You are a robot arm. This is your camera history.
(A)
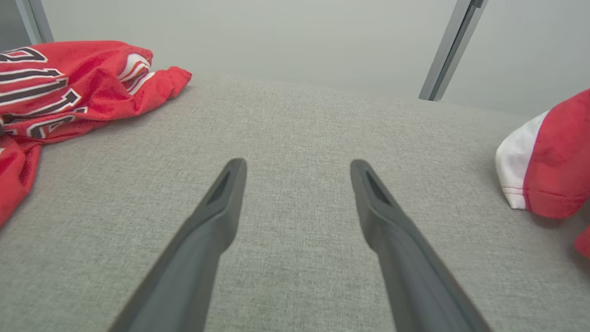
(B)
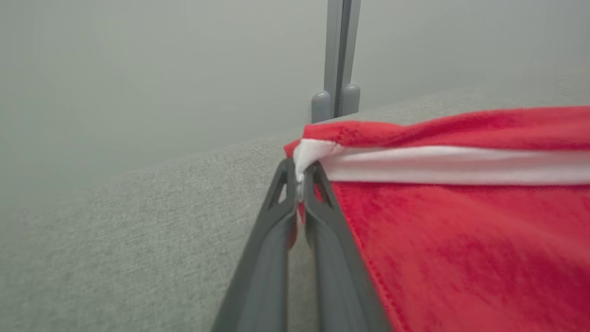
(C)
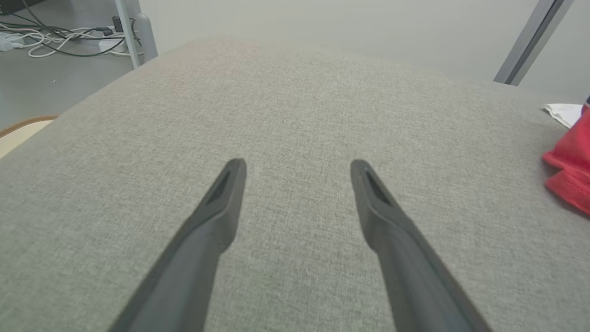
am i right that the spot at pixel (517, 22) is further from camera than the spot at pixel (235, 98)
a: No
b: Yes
b
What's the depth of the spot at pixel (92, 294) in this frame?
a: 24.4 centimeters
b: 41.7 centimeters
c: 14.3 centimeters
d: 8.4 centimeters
c
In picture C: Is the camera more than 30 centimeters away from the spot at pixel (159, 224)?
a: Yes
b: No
b
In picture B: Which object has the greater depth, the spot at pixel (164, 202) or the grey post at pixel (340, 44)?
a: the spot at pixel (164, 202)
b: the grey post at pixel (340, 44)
b
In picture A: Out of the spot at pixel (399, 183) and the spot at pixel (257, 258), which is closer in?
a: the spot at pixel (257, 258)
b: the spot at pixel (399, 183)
a
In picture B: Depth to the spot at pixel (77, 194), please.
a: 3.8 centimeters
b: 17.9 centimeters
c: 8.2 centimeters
b
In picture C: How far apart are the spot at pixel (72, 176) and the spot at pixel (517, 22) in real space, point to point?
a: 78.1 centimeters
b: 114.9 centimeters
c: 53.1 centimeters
a
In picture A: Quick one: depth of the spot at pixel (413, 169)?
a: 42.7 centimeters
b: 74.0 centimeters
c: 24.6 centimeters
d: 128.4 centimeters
c
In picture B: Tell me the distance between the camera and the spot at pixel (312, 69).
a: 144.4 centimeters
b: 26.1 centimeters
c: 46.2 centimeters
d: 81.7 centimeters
c
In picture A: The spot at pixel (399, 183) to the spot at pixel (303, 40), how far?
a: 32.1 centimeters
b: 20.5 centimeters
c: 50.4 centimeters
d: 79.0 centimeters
c
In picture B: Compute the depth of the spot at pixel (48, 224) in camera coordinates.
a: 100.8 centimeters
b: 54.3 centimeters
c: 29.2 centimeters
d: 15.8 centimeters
d
